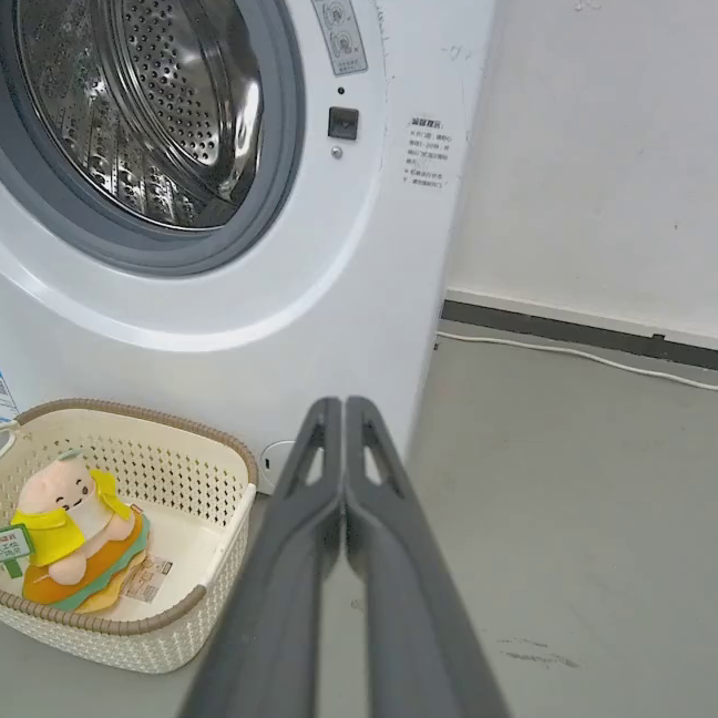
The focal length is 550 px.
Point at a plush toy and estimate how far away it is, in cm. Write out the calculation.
Location: (89, 532)
Edge pixels: (17, 502), (127, 572)
Apparent size = sqrt((127 - 17)^2 + (572 - 502)^2) = 130 px
Real size: about 13.6 cm
Distance from the camera = focal length * real size / apparent size = 550 * 13.6 / 130 = 57.5 cm
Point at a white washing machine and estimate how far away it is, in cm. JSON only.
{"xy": [182, 207], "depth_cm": 53.8}
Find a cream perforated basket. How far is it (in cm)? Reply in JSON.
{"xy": [182, 465], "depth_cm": 65.1}
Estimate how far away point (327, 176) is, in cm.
44.0
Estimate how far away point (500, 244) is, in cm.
96.5
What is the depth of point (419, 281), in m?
0.451
